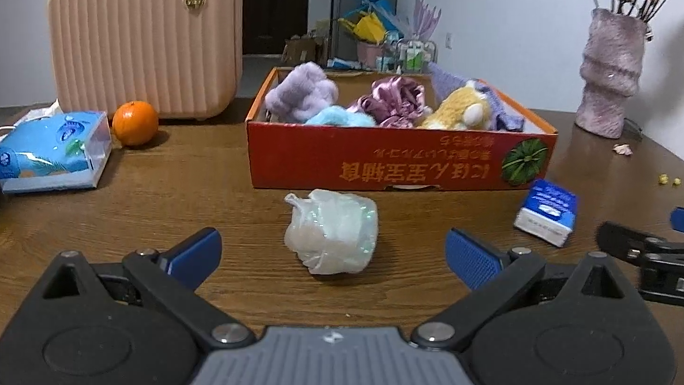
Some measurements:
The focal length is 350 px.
Need to know the nearer one: the pink ribbed case or the translucent plastic bag located at (332, 231). Answer in a sentence.
In the depth comparison of the pink ribbed case and the translucent plastic bag located at (332, 231), the closer one is the translucent plastic bag.

How far is the blue tissue packet located at (63, 150) from me, looking through this camera? Answer in a sentence.
The range from the camera to the blue tissue packet located at (63, 150) is 281mm.

Tell me the width of the translucent plastic bag located at (332, 231) in the real world. Answer in a sentence.
The translucent plastic bag located at (332, 231) has a width of 58mm.

